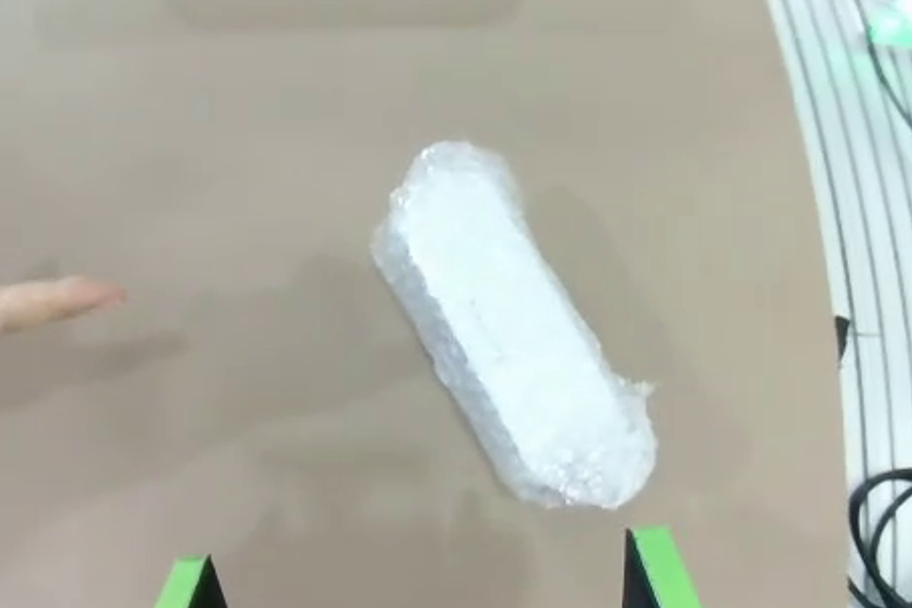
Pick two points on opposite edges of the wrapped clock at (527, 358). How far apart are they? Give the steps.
True size: about 16.9 cm
Endpoints: (407, 174), (622, 503)
Size in pixels = sqrt((622 - 407)^2 + (503 - 174)^2) = 393 px
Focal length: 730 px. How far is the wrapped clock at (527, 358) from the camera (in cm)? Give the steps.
Depth = focal length * true size / size in pixels = 730 * 16.9 / 393 = 31.4 cm
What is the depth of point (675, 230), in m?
0.396
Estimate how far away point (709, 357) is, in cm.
38.2
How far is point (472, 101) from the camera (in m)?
0.410
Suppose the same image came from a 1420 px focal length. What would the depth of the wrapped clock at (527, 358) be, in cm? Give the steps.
Depth = focal length * true size / size in pixels = 1420 * 16.9 / 393 = 61.1 cm
